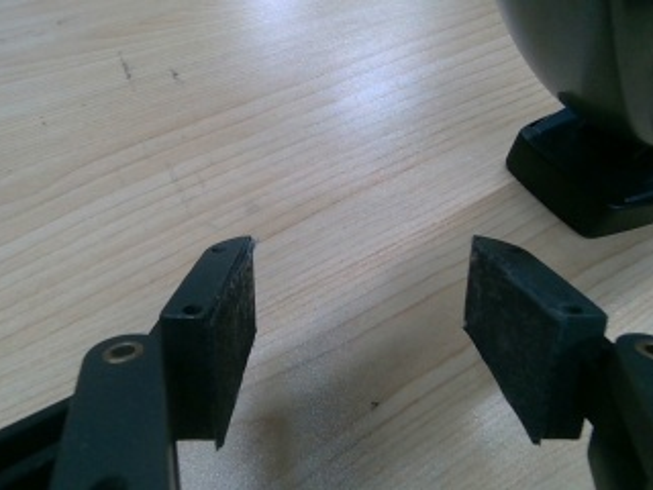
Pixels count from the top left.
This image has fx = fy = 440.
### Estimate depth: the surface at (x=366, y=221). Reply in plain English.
Close to 6.2 inches.

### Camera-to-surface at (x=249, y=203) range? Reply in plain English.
6.4 inches.

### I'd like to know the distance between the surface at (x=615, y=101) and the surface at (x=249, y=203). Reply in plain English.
I'd say 4.5 inches.

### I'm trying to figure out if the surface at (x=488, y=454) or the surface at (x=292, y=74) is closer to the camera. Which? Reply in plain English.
The surface at (x=488, y=454) is closer.

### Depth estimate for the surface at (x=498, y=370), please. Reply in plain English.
It's about 3.4 inches away.

